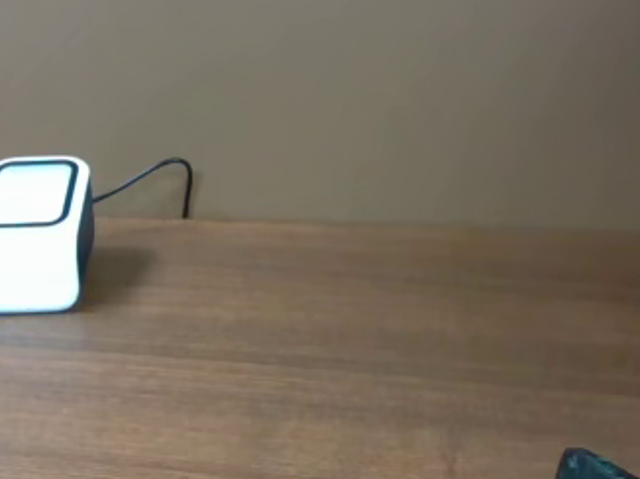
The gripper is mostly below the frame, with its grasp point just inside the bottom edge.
1. Estimate how far the small white box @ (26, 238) sits to the left or right of the gripper tips. (Unit: m)
0.16 m to the left, roughly.
2. Forward distance along the gripper's pointing direction, fingertips to the small white box? (Unit: m)
About 0.36 m along the axis.
